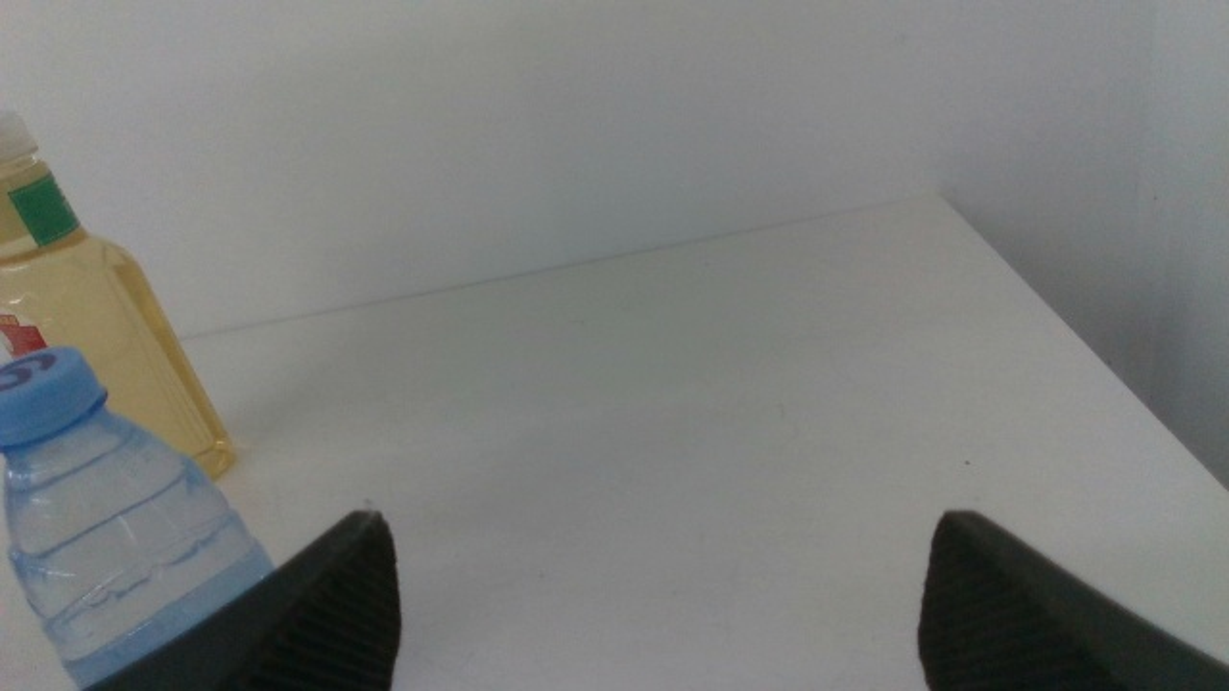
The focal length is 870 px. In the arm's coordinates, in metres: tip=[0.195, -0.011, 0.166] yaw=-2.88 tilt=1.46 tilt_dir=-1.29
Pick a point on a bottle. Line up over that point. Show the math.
Bottle: at (79, 300)
Spot straight below the gripper: below the picture
Gap right in the picture ≈ -0.272 m
Gap up in the picture ≈ 0.287 m
Picture right, in the arm's axes = (cos(yaw), sin(yaw)) = (cos(-2.88), sin(-2.88)) = (-0.966, -0.259)
Picture up, in the arm's axes = (-sin(yaw), cos(yaw)) = (0.259, -0.966)
Move = gap right · picture right + gap up · picture up = -0.272 · (-0.966, -0.259) + 0.287 · (0.259, -0.966) = (0.337, -0.207) m
Target = tip + move = (0.195, -0.011) + (0.337, -0.207) = (0.532, -0.218) m
Distance to move = √(0.337² + (-0.207)²) = 0.395 m
Lined up before the move (within 0.02 m)? 0.395 ≥ 0.02, so no
